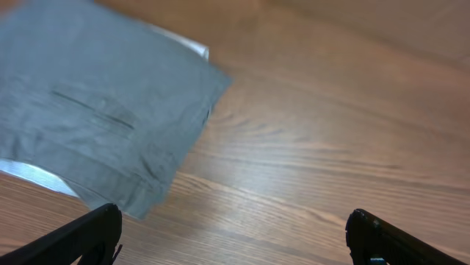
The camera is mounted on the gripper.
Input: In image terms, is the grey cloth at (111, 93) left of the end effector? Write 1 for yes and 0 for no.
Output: 1
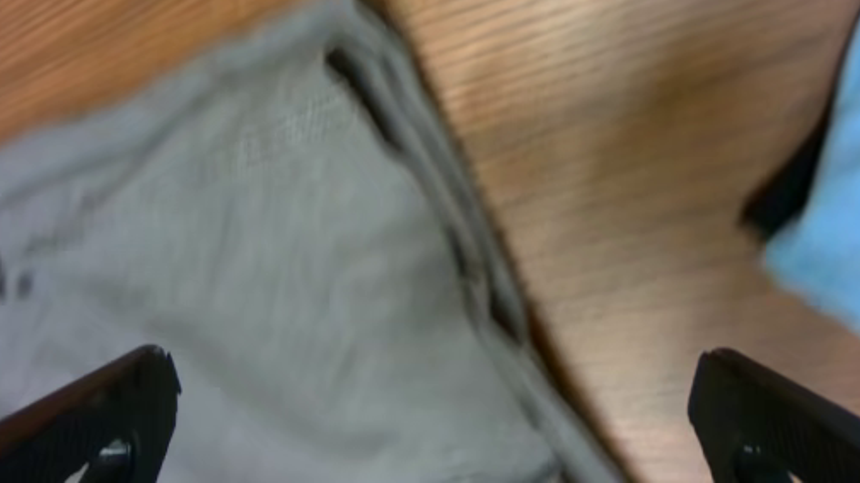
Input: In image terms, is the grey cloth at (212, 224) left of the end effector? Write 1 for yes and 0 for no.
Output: 1
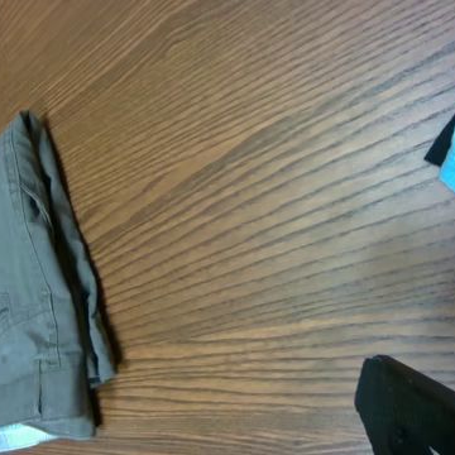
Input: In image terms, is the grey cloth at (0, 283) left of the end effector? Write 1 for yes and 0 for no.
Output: 1
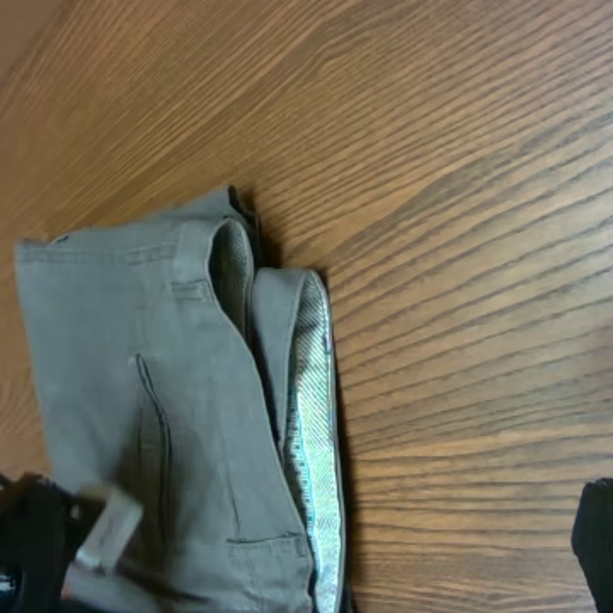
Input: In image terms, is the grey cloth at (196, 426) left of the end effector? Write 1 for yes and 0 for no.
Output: 1
